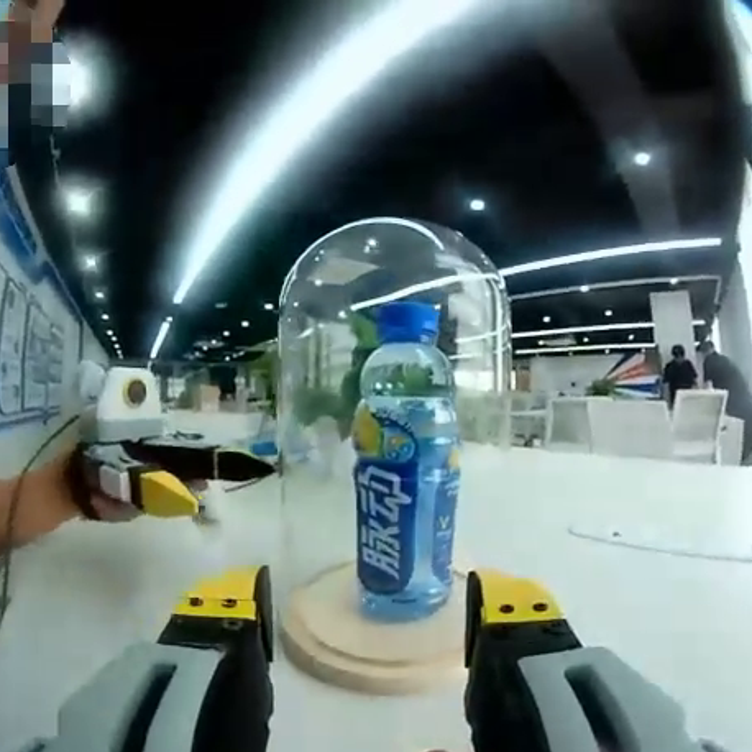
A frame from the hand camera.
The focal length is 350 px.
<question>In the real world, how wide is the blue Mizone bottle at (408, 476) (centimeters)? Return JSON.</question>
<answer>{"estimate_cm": 6.2}</answer>
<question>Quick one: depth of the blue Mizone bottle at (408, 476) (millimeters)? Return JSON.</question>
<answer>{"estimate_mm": 194}</answer>
